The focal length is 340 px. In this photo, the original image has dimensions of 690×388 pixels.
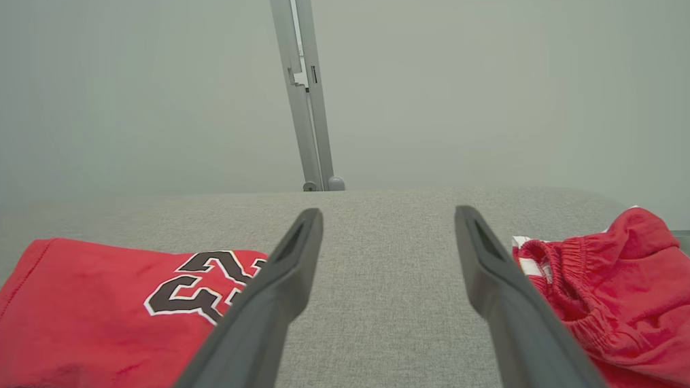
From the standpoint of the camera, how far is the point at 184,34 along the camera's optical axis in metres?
0.710

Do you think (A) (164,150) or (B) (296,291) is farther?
(A) (164,150)

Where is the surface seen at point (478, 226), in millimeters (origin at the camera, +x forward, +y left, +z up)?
(92, -38, -9)

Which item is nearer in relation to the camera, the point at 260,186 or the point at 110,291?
the point at 110,291

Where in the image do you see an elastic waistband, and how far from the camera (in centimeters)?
[579,262], 24.8 centimeters

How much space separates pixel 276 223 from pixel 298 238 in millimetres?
338

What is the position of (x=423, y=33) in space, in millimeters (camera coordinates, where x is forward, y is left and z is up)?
(641, -154, 314)

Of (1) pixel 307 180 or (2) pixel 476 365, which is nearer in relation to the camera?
(2) pixel 476 365

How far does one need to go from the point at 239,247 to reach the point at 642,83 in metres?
0.799

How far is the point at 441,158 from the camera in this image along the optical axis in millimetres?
761

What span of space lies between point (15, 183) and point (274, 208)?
973mm

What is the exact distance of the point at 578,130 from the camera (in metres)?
0.674

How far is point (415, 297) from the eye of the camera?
29.0 centimetres

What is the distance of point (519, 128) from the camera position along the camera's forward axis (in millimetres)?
695

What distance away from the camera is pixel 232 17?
67.8 centimetres

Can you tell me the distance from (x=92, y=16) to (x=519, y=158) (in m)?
0.966

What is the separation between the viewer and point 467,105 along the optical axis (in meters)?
0.691

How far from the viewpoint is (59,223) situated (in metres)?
0.499
